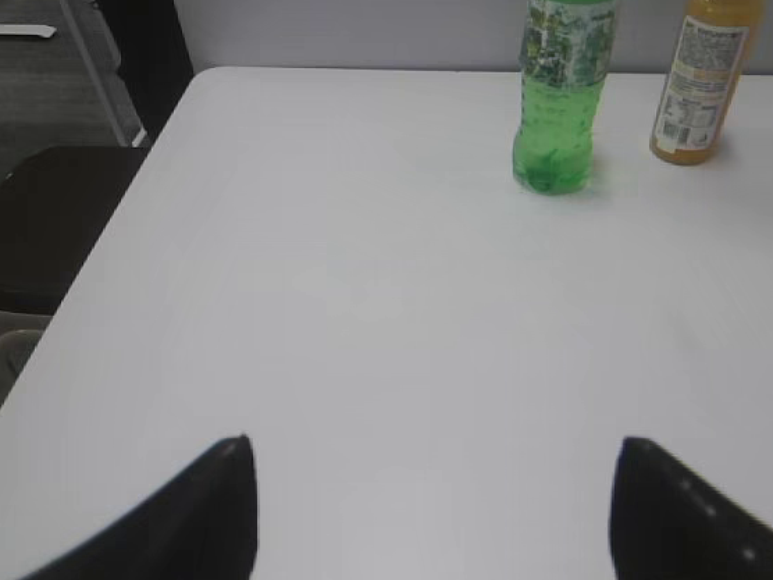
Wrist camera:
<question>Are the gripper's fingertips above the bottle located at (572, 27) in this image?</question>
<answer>No.</answer>
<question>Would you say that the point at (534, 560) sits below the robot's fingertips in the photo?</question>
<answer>Yes.</answer>
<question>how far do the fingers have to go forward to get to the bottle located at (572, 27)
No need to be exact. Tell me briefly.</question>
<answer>It's 39 centimeters.</answer>
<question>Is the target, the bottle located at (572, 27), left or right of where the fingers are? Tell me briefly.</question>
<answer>Right, I think.</answer>
